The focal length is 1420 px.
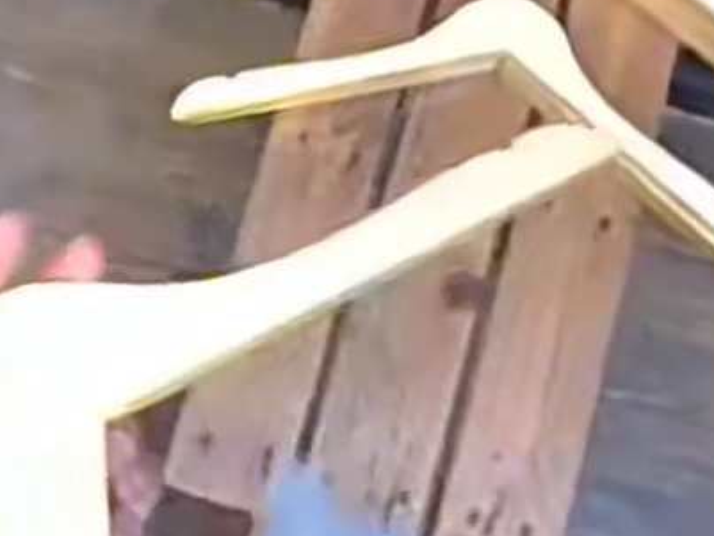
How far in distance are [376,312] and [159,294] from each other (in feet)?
2.04

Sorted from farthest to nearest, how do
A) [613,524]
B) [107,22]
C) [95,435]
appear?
[107,22] > [613,524] > [95,435]

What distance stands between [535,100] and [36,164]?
67.9 cm

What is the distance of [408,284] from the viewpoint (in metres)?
1.02

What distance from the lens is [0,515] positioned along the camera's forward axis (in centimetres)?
34.7

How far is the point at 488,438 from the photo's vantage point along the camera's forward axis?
1.00 meters

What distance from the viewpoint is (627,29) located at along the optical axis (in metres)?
1.09

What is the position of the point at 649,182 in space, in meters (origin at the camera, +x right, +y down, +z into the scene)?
(0.204, -0.060, 1.027)

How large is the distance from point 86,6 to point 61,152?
19.1 centimetres

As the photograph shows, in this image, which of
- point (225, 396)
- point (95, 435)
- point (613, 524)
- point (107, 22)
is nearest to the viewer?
point (95, 435)

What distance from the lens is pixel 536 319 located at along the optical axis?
1.02 meters

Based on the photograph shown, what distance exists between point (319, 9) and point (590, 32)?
0.673 feet

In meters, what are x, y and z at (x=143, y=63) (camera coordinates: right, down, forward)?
(-0.235, -0.226, 1.556)

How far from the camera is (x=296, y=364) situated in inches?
40.16

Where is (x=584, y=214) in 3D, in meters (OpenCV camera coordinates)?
(0.164, -0.039, 1.056)

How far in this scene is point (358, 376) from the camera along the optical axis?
100.9 centimetres

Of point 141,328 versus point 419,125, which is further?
point 419,125

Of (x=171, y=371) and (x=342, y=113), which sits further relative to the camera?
(x=342, y=113)

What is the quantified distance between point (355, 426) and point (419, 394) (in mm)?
51

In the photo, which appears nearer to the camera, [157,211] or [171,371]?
[171,371]

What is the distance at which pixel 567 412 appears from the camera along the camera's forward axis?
1008 mm

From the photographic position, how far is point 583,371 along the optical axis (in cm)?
101.8

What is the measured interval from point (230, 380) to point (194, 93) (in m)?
0.21
